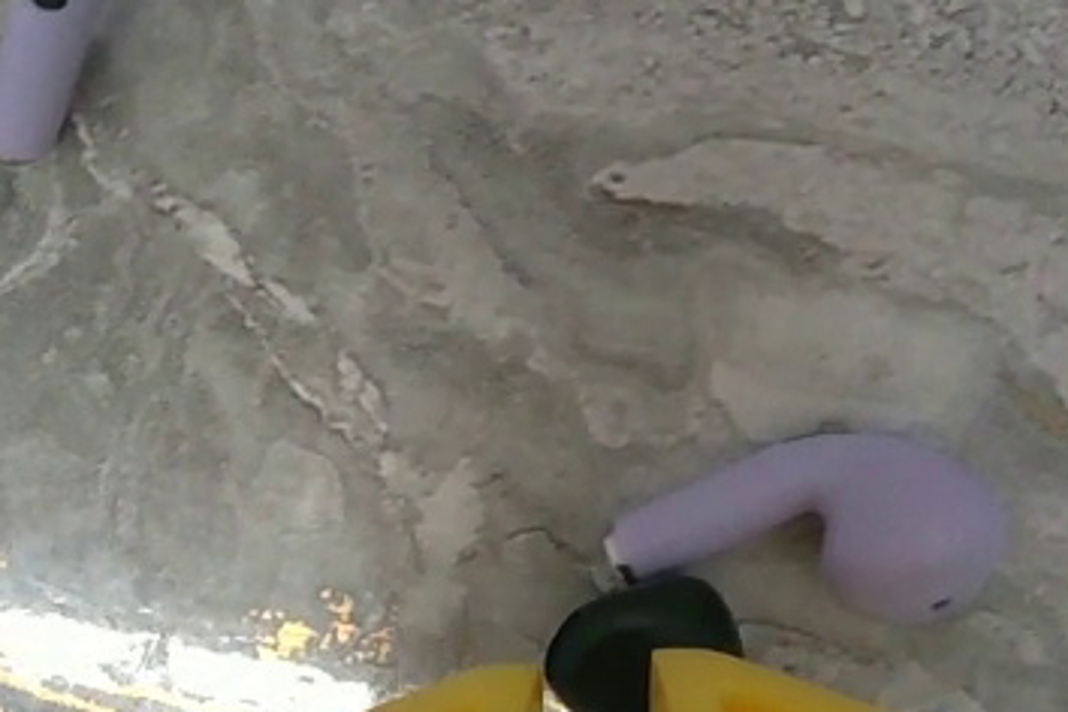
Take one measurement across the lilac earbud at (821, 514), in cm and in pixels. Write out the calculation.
Real size ≈ 2.8 cm
Endpoints: (674, 491), (1004, 544)
Apparent size = √((1004 − 674)² + (544 − 491)²) = 334 px
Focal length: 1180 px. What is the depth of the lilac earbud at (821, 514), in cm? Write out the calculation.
Depth = focal length × real size ÷ apparent size = 1180 × 2.8 ÷ 334 = 9.9 cm
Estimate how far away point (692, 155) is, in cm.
10.1
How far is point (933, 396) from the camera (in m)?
0.103
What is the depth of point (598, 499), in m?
0.106
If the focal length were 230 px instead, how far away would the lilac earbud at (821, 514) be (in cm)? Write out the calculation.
Depth = focal length × real size ÷ apparent size = 230 × 2.8 ÷ 334 = 1.9 cm
